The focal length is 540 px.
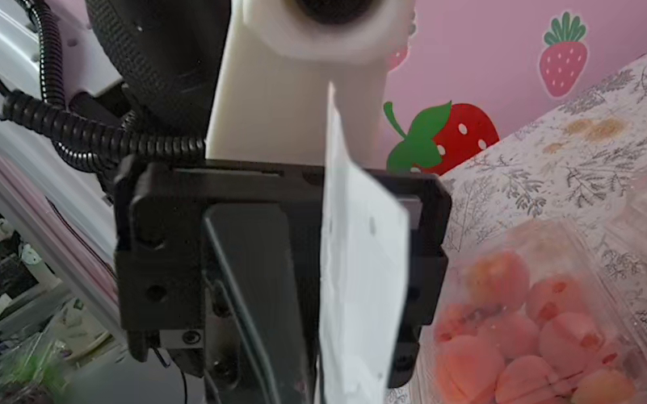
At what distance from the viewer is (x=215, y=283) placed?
156 mm

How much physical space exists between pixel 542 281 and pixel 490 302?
1.42 inches

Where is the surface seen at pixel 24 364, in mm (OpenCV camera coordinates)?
(-396, 205, 732)

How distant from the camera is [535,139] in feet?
2.097

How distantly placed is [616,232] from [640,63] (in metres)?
0.317

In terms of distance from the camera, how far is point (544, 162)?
1.933 ft

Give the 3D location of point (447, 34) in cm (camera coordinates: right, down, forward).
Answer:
(15.9, -19.1, 70.8)

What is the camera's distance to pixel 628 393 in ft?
0.785

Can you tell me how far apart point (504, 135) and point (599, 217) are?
0.312 m

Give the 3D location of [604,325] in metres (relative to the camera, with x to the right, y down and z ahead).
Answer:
(0.151, 0.062, 0.276)

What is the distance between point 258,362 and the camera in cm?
13.1

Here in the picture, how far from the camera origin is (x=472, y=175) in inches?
25.81

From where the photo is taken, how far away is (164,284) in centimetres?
17.5

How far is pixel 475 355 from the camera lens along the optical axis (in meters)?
0.320

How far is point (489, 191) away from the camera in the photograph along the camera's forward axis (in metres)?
0.599
